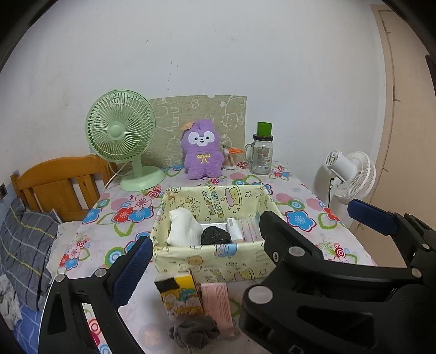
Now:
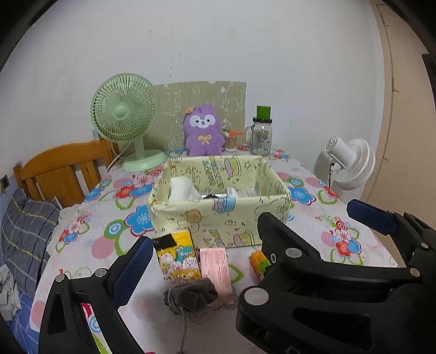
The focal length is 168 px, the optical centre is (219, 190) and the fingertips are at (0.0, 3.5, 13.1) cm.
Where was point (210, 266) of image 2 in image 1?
[212, 302]
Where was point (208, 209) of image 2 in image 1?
[210, 255]
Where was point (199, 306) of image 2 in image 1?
[203, 344]
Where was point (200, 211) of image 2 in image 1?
[201, 257]
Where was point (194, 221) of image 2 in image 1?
[196, 264]
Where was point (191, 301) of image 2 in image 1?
[196, 342]
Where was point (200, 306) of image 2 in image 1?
[204, 344]
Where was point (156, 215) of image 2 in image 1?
[158, 259]
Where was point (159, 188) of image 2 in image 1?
[159, 227]
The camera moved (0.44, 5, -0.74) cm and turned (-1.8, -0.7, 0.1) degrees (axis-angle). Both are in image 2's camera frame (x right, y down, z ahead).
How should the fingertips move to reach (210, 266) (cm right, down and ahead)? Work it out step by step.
Match in image 1: (212, 302)
Lens distortion: too large to triangulate
Estimated depth ≈ 22.0 cm
Right of the camera ≈ -1.2 cm
Down from the camera ≈ 10.7 cm
Offset = (right, down, depth) - fingertips = (-1.2, 10.7, 22.0) - (0.0, 3.5, 13.1) = (-1.2, 7.2, 8.9) cm
Is that point where the fingertips would close? no
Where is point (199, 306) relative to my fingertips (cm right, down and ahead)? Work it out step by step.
Match in image 1: (203, 344)
Lens distortion: too large to triangulate
Estimated depth ≈ 14.2 cm
Right of the camera ≈ -2.1 cm
Down from the camera ≈ 12.0 cm
Offset = (right, down, depth) - fingertips = (-2.1, 12.0, 14.2) - (0.0, 3.5, 13.1) = (-2.1, 8.5, 1.1) cm
Is that point where the fingertips would close? no
